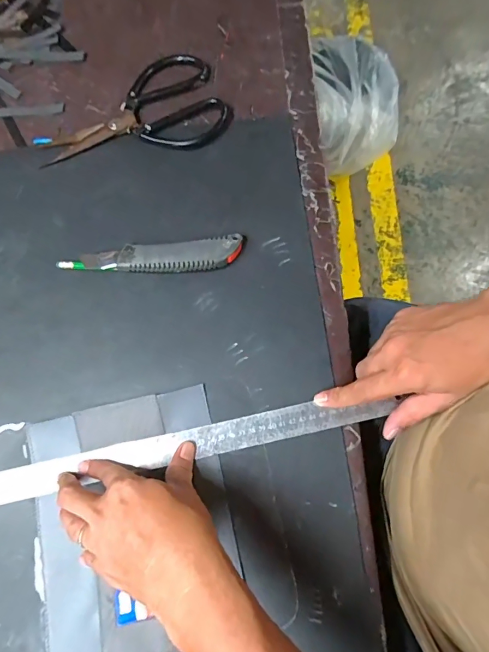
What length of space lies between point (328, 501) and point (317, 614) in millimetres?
91

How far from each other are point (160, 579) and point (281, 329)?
23.6 cm

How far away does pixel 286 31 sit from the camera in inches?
19.87

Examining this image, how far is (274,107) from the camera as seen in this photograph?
471 mm

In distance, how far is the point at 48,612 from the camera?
0.353 meters

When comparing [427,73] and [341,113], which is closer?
[341,113]

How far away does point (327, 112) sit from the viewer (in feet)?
3.823

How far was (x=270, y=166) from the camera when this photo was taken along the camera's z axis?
1.496 ft

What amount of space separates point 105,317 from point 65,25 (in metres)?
0.406

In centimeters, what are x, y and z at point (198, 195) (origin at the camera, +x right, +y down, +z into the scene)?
(-5.1, -14.7, 44.7)

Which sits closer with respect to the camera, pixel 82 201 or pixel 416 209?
pixel 82 201

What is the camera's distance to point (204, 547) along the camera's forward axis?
0.266 metres

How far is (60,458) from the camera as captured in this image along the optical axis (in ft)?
1.251

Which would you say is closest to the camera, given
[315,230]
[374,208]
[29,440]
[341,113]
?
[29,440]

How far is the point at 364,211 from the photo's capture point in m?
1.294

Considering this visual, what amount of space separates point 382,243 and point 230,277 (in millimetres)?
991

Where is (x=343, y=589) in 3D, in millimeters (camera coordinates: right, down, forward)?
(87, 231, 351)

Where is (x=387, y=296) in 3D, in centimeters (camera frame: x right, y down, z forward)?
(43.9, -9.2, 122.9)

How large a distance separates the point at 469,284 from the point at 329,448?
1086 millimetres

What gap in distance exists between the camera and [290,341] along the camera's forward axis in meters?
0.402

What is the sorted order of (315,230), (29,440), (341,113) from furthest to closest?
(341,113) → (315,230) → (29,440)

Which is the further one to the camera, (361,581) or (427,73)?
(427,73)

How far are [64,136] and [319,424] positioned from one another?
439 mm
